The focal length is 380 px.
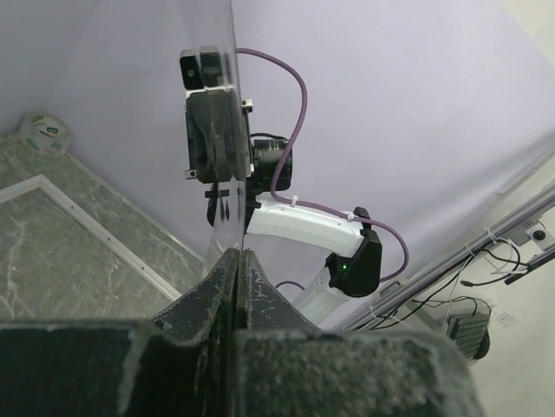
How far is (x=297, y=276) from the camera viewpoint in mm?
1056

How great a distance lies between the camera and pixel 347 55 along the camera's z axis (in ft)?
2.615

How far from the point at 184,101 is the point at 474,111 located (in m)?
0.645

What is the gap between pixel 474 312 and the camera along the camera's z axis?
0.986 meters

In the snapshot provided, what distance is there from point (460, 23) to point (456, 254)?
0.520 m

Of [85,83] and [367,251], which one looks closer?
[367,251]

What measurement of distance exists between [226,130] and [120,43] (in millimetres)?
594

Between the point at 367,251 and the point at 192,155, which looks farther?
the point at 367,251

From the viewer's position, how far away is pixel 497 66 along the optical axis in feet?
2.576

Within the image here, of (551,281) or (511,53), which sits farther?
(551,281)

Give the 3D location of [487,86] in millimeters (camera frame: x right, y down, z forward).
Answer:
(438, -254, 802)

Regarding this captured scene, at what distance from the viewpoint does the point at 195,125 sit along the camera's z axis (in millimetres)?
418

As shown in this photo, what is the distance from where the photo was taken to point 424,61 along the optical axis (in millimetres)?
790

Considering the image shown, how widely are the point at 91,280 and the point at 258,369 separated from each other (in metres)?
0.790

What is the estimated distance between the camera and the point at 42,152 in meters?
0.852

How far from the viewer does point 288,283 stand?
1.067 m

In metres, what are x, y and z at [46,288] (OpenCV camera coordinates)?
(-0.415, 0.144, 0.644)

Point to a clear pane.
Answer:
(230, 35)
